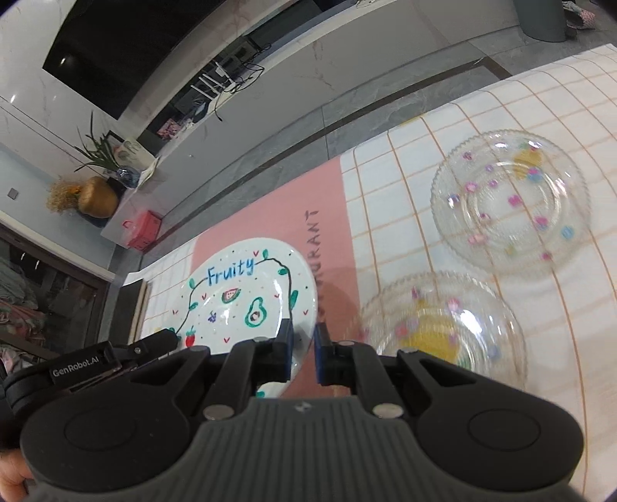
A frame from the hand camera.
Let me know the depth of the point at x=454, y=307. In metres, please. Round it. Approx. 0.20 m
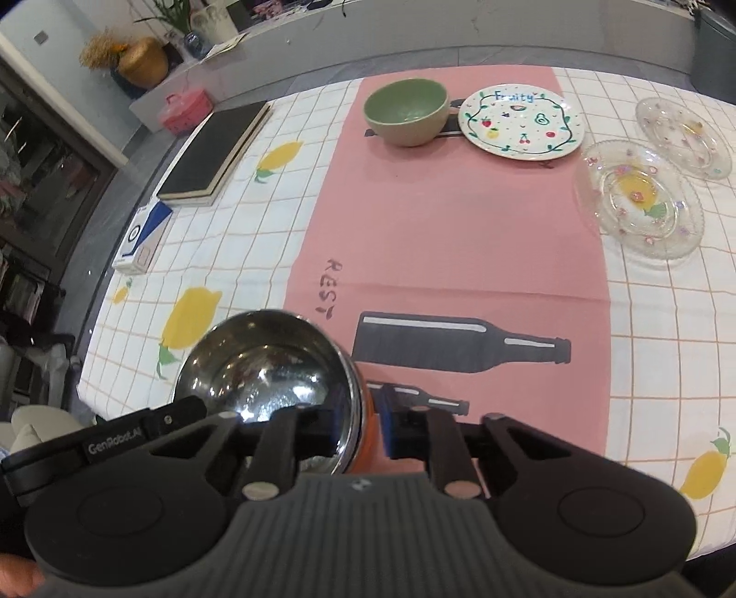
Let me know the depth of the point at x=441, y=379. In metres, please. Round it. Approx. 0.25 m
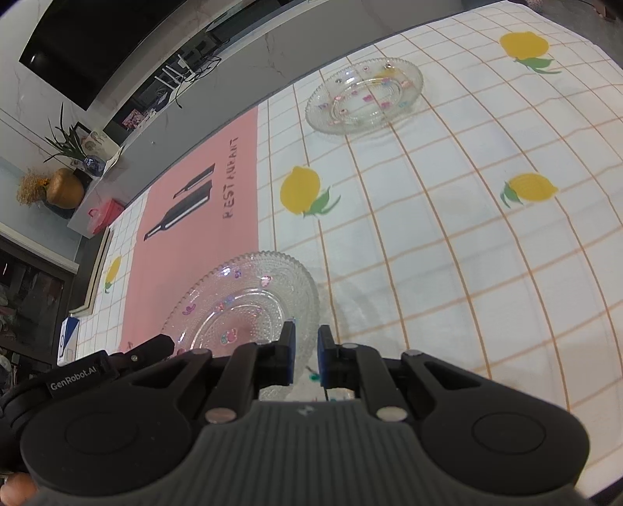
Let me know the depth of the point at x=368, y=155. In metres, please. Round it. Approx. 0.27 m
